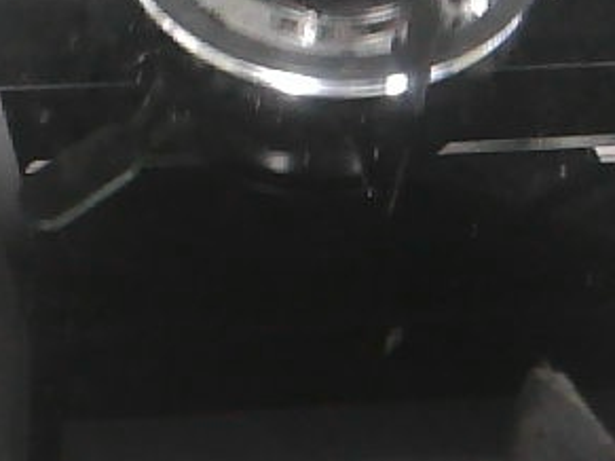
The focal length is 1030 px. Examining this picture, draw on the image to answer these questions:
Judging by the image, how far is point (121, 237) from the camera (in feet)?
1.191

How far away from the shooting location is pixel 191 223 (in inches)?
14.52

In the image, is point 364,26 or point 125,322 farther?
point 364,26

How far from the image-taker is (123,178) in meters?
0.377

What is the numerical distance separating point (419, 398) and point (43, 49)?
0.203 metres

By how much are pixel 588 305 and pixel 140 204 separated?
161mm

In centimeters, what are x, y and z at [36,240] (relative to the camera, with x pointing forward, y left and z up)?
(36.0, 9.5, -0.3)

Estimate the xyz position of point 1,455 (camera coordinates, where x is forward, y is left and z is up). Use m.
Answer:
(0.317, 0.095, -0.070)

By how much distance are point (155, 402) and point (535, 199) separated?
157 mm

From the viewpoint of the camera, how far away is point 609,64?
0.422m

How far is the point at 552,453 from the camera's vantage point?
10.9cm

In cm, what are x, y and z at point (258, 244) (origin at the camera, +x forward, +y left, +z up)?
(36.6, 1.7, -0.5)

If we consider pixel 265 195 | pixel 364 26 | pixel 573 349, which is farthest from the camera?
pixel 364 26

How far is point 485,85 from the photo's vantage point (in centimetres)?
41.3

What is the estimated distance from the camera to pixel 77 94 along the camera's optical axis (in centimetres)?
39.8

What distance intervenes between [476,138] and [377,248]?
0.213 ft

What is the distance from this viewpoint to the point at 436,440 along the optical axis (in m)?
0.330

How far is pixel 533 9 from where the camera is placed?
0.438 m

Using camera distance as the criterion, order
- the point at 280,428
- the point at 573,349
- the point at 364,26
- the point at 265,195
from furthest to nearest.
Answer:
the point at 364,26, the point at 265,195, the point at 573,349, the point at 280,428

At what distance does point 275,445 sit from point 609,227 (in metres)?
0.147

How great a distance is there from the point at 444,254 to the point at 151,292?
0.104m

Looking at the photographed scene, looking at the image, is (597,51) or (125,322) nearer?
(125,322)

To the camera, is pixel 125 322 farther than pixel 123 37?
No
